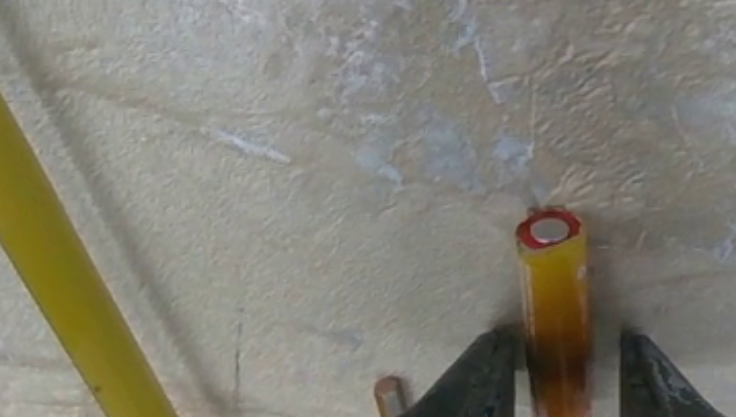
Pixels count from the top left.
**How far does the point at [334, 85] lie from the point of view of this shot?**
It's 5.0 inches away.

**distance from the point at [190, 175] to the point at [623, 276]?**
The distance is about 2.7 inches.

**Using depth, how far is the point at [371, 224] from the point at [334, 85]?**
About 0.9 inches, straight-line.

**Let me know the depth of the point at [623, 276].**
It's 5.4 inches away.

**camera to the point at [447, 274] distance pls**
5.7 inches from the camera.

